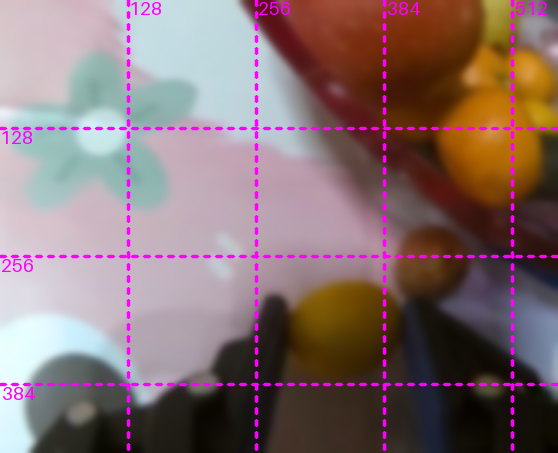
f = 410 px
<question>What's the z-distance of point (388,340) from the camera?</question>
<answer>117 mm.</answer>
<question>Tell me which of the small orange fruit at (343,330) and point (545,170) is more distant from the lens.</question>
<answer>Point (545,170).</answer>
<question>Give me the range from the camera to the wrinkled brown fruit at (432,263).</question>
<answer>148 mm.</answer>
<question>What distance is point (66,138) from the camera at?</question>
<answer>144 mm.</answer>
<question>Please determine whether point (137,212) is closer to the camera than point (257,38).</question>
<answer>Yes.</answer>
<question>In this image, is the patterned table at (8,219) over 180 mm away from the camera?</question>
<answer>No.</answer>
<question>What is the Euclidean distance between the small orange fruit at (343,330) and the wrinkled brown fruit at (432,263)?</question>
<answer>55 mm.</answer>
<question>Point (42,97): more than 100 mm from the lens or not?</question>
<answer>Yes.</answer>
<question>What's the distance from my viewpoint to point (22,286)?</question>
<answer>122 mm.</answer>
